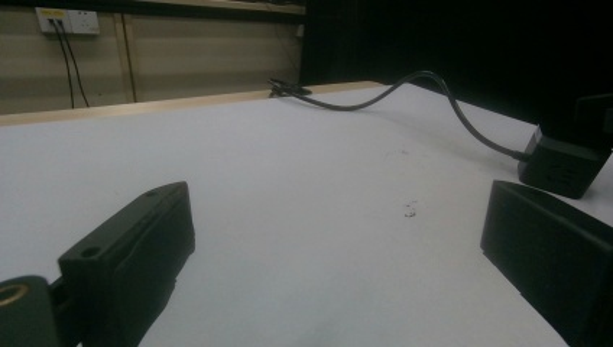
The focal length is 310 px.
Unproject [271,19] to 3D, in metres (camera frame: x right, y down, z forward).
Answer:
(-0.169, -0.731, 1.480)

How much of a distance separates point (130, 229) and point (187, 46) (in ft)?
5.137

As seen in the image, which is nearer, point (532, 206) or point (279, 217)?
point (532, 206)

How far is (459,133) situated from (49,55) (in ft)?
4.552

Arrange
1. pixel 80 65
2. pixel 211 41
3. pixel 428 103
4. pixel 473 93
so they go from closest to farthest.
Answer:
pixel 428 103, pixel 473 93, pixel 80 65, pixel 211 41

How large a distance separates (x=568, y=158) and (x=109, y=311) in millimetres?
392

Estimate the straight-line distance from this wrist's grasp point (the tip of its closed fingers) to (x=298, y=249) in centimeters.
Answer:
11.5

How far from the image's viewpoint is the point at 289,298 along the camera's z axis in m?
0.183

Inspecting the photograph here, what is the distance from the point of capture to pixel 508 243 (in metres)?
0.082

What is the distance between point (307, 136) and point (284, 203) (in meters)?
0.143

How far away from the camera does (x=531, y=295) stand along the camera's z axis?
7.5cm

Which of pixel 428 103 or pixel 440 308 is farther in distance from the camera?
pixel 428 103

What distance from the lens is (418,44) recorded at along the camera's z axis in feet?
2.964

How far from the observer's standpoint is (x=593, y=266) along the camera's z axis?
0.061 metres

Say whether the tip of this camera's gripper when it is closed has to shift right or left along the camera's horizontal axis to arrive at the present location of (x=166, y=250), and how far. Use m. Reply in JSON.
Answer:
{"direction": "left", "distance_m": 0.044}

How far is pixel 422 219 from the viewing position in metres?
0.267

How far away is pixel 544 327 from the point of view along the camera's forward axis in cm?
18.6

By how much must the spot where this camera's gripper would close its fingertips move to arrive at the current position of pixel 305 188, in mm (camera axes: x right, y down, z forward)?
(-10, 6, 173)

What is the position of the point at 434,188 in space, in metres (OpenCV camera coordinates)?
(0.128, 0.015, 0.314)

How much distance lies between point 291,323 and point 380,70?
100.5cm

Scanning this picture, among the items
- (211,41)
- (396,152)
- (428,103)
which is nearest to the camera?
(396,152)

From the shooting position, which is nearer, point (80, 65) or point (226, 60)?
point (80, 65)

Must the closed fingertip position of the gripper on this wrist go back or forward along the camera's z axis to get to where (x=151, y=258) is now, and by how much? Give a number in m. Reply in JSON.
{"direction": "back", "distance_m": 0.043}

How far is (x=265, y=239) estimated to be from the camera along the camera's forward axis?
0.732 feet

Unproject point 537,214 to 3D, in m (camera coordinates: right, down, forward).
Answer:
(0.055, 0.010, 0.074)

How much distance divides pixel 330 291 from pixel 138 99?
1490 millimetres

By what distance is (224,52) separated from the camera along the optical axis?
5.064 feet
